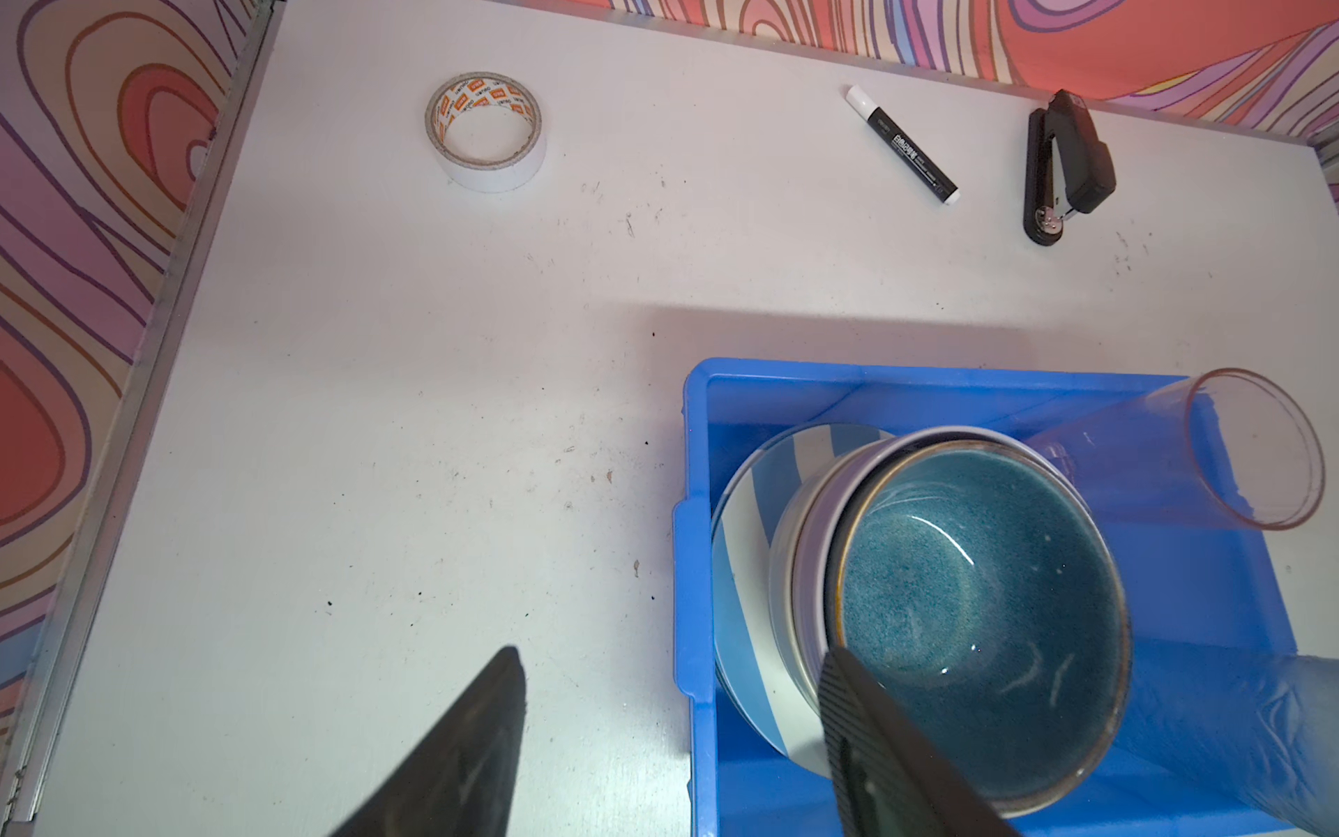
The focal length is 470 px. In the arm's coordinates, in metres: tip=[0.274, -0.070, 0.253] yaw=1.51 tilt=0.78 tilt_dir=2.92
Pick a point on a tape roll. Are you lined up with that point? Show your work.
Tape roll: at (485, 131)
Going straight down, the gripper lands at: (615, 601)
Error right in the picture ≈ -0.121 m
Error up in the picture ≈ 0.356 m
Picture right, in the arm's axes = (cos(yaw), sin(yaw)) = (cos(1.51), sin(1.51)) = (0.061, 0.998)
Picture up, in the arm's axes = (-sin(yaw), cos(yaw)) = (-0.998, 0.061)
Move = error right × picture right + error up × picture up = -0.121 × (0.061, 0.998) + 0.356 × (-0.998, 0.061) = (-0.363, -0.099) m
New position = tip + move = (0.274, -0.070) + (-0.363, -0.099) = (-0.089, -0.169) m
Length of the move = √((-0.363)² + (-0.099)²) = 0.376 m
Lined up (within 0.02 m)? 0.376 ≥ 0.02, so no
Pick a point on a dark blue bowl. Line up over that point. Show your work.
Dark blue bowl: at (971, 602)
Going straight down, the gripper lands at: (615, 601)
Error right in the picture ≈ 0.192 m
Error up in the picture ≈ 0.002 m
Picture right, in the arm's axes = (cos(yaw), sin(yaw)) = (cos(1.51), sin(1.51)) = (0.061, 0.998)
Picture up, in the arm's axes = (-sin(yaw), cos(yaw)) = (-0.998, 0.061)
Move = error right × picture right + error up × picture up = 0.192 × (0.061, 0.998) + 0.002 × (-0.998, 0.061) = (0.010, 0.192) m
New position = tip + move = (0.274, -0.070) + (0.010, 0.192) = (0.284, 0.122) m
Length of the move = √(0.010² + 0.192²) = 0.192 m
Lined up before moving (within 0.02 m)? 0.192 ≥ 0.02, so no
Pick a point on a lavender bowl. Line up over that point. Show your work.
Lavender bowl: at (804, 552)
Going straight down, the gripper lands at: (615, 601)
Error right in the picture ≈ 0.079 m
Error up in the picture ≈ 0.026 m
Picture right, in the arm's axes = (cos(yaw), sin(yaw)) = (cos(1.51), sin(1.51)) = (0.061, 0.998)
Picture up, in the arm's axes = (-sin(yaw), cos(yaw)) = (-0.998, 0.061)
Move = error right × picture right + error up × picture up = 0.079 × (0.061, 0.998) + 0.026 × (-0.998, 0.061) = (-0.021, 0.080) m
New position = tip + move = (0.274, -0.070) + (-0.021, 0.080) = (0.253, 0.010) m
Length of the move = √((-0.021)² + 0.080²) = 0.083 m
Lined up before moving (within 0.02 m)? 0.083 ≥ 0.02, so no
